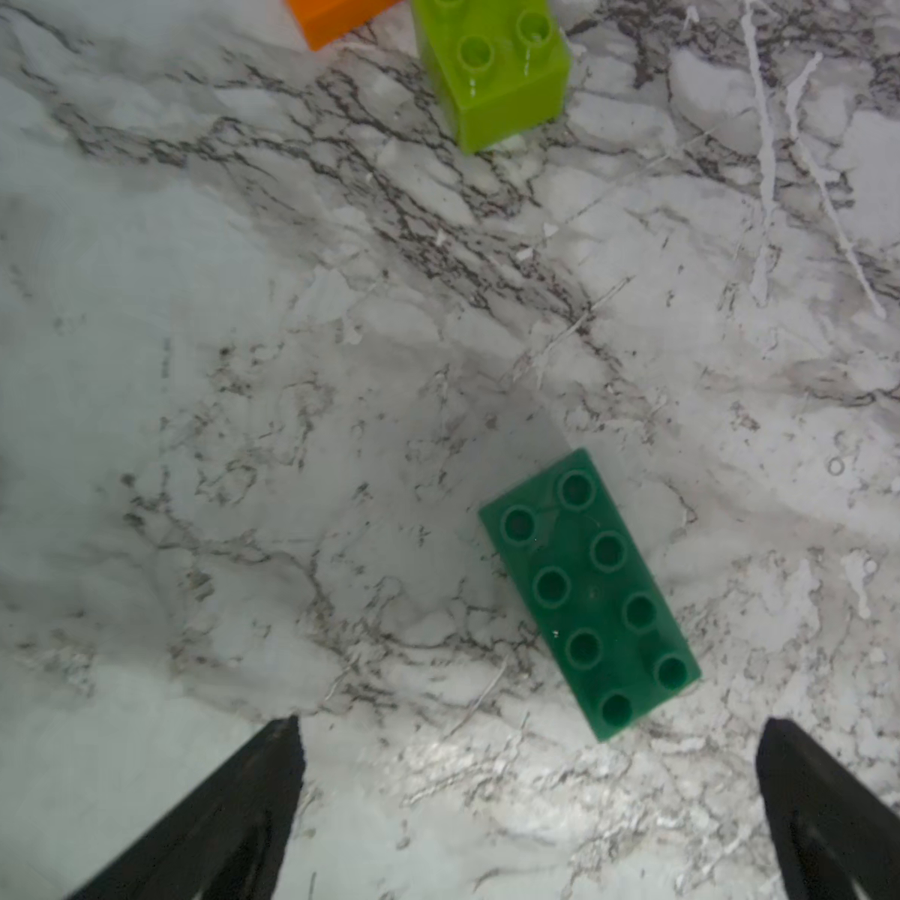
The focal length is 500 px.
Prompt: In the displayed image, does the lime brick at (496, 70) lie down or up relative to the dark green brick at (589, 597)?
Response: Up

Prompt: Is the measured width of the dark green brick at (589, 597) above 2 in?
Response: Nope

